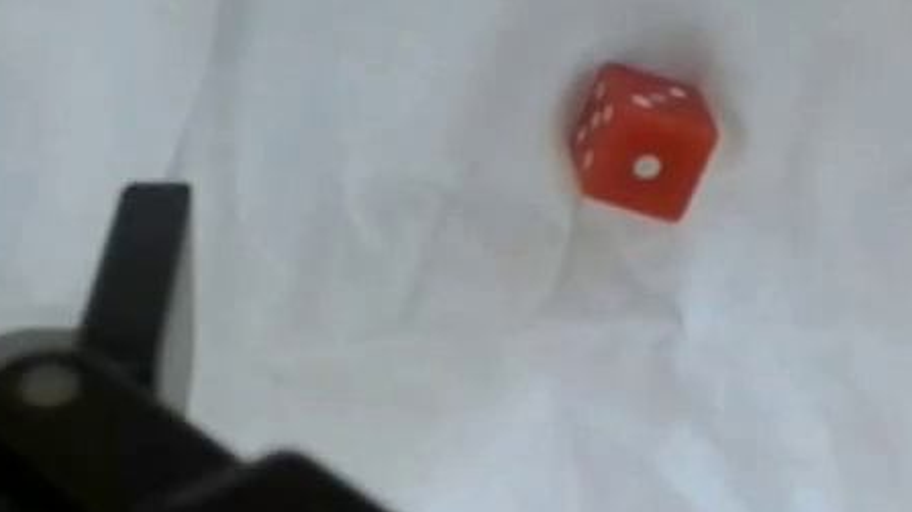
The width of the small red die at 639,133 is 1.8 cm.
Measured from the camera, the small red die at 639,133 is 20.4 cm away.
